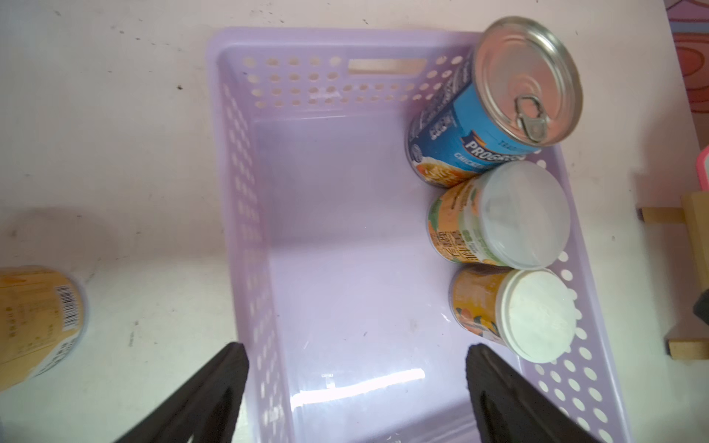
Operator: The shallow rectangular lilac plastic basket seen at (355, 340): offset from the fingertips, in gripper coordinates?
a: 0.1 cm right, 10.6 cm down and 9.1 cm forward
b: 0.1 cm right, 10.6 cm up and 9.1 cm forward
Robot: a
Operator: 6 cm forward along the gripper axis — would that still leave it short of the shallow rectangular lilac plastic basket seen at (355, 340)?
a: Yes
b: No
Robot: a
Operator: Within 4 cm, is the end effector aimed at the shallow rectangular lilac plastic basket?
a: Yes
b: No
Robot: b
